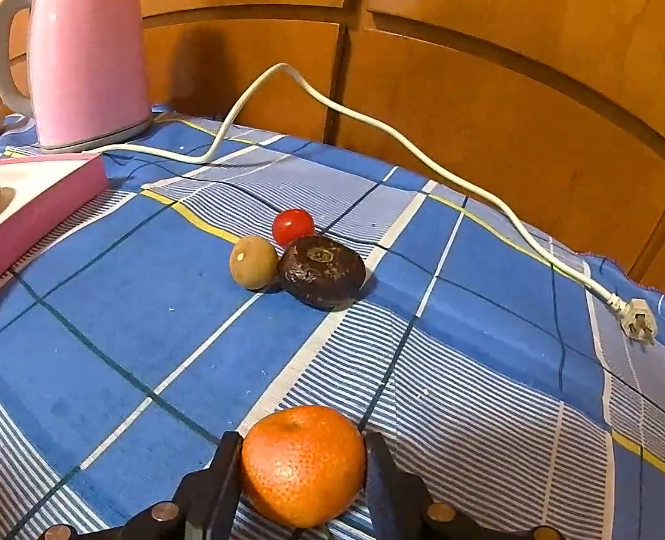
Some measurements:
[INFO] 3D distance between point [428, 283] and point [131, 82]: 36.4 centimetres
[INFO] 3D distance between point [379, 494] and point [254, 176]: 26.2 centimetres
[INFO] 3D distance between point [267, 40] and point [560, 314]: 41.4 centimetres
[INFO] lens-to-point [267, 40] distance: 37.9 centimetres
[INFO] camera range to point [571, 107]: 28.3 centimetres
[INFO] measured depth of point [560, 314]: 22.8 centimetres
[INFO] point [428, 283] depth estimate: 21.8 centimetres
